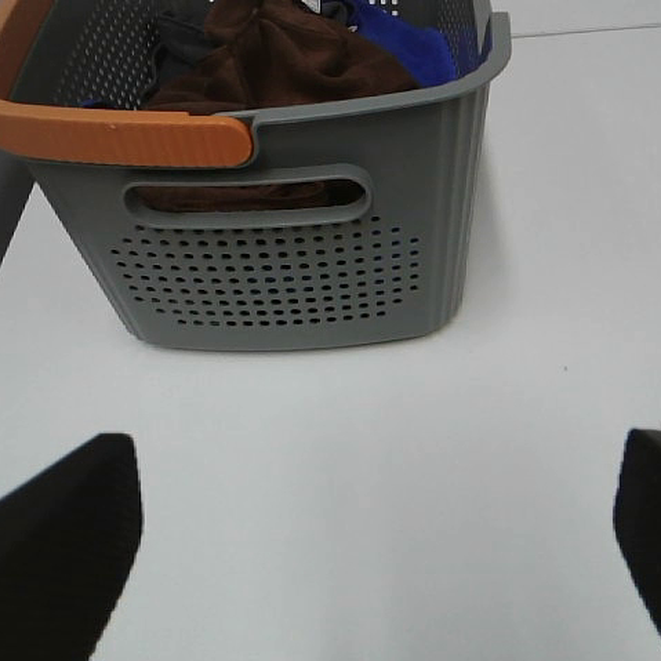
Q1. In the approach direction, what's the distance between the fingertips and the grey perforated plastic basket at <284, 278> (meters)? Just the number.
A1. 0.262

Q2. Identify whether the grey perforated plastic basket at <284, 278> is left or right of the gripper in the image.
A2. left

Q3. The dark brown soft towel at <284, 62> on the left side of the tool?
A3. Yes

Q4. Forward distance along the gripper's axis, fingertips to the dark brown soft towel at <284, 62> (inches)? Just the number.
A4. 13.8

